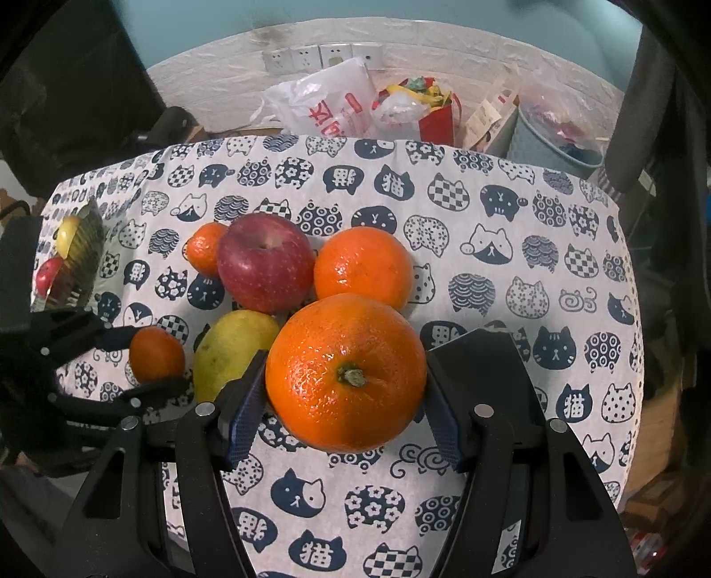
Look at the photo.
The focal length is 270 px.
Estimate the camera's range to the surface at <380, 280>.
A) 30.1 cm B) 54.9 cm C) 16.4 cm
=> C
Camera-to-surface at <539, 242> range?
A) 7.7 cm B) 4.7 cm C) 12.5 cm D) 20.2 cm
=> D
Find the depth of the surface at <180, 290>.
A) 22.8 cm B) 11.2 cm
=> A
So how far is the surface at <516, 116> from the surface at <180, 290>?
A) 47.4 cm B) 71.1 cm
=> B
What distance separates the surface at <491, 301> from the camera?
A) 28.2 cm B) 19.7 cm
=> B
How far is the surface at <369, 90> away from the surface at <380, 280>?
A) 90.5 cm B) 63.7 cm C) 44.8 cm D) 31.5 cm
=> B
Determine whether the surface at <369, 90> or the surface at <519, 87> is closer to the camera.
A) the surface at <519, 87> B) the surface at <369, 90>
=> A
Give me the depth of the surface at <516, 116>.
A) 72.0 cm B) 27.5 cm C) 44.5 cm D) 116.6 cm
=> C
